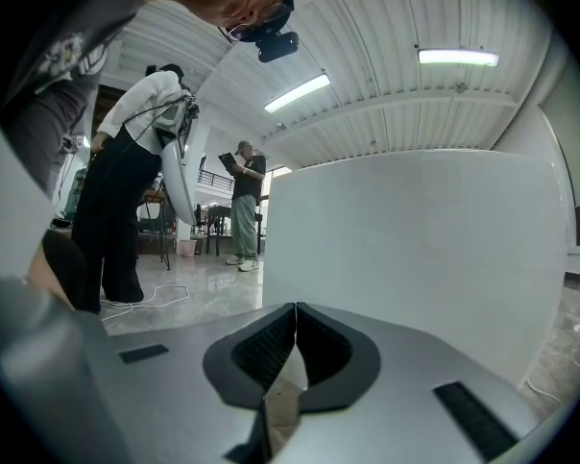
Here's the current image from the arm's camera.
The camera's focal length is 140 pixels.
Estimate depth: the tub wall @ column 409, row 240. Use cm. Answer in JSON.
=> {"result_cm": 20.0}
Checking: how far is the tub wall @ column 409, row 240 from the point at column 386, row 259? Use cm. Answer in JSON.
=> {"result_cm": 5.1}
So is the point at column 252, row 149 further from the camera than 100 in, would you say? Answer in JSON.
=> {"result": false}
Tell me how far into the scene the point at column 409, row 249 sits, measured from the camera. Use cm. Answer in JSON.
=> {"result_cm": 20.0}
